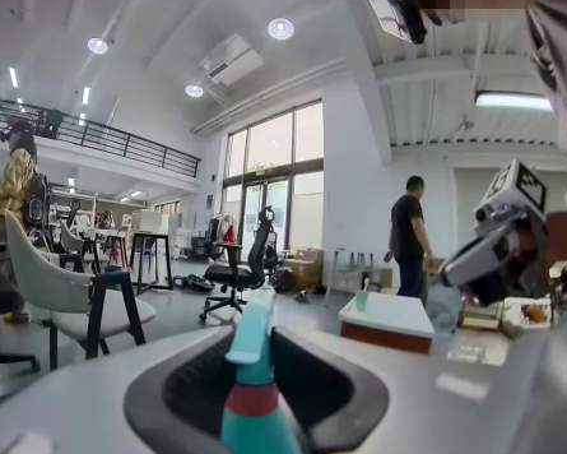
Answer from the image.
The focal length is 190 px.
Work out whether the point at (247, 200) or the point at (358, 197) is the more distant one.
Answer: point at (247, 200)
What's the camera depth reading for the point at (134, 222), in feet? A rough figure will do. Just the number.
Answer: 6
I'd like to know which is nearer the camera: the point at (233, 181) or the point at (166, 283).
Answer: point at (166, 283)
